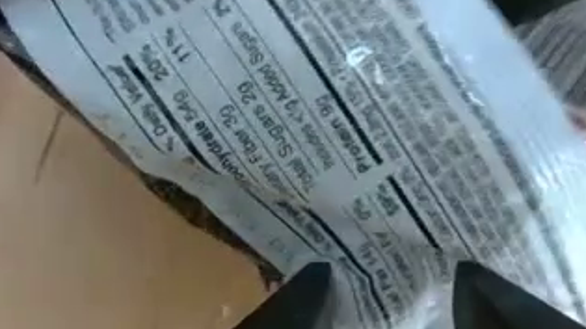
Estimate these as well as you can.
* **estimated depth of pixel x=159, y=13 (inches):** 4
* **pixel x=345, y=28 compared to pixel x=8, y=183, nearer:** pixel x=345, y=28
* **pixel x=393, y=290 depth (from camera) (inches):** 4
